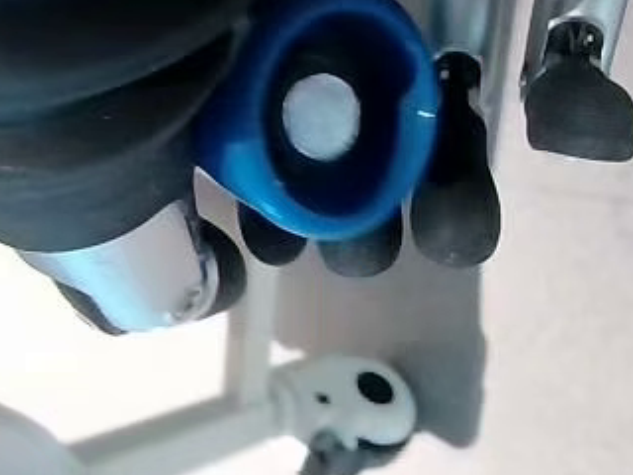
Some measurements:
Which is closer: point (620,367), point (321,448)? Point (620,367).
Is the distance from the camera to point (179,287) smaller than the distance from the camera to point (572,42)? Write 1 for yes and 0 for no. 1
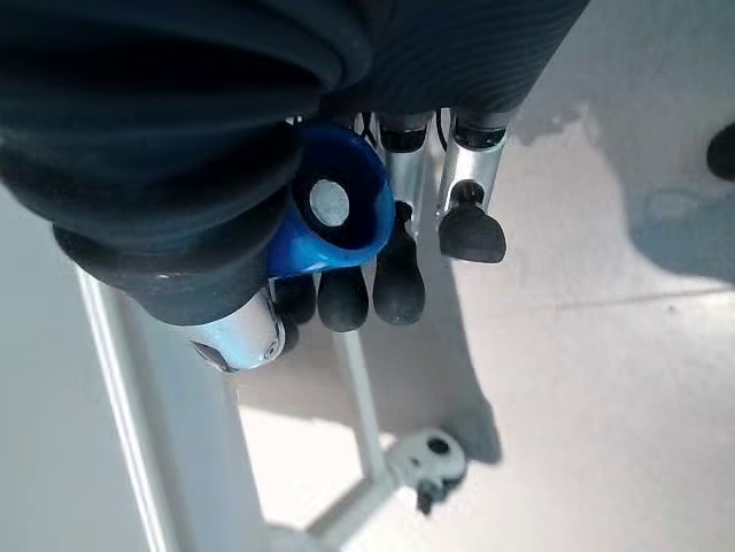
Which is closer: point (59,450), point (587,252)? Point (59,450).
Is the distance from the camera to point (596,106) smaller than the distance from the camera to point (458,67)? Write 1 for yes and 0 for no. 0
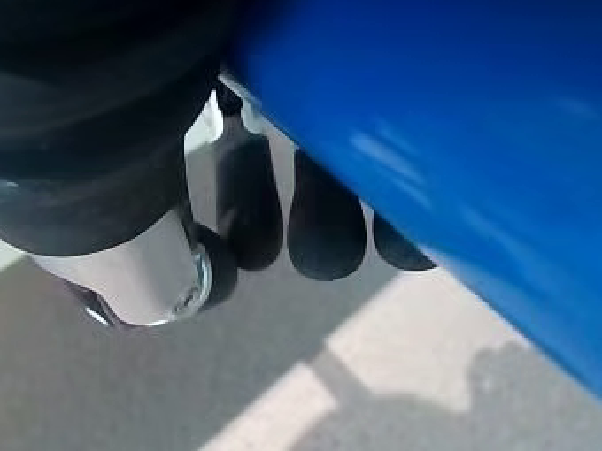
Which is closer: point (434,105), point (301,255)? Point (434,105).
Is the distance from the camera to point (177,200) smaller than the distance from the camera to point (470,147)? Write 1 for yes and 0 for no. 0
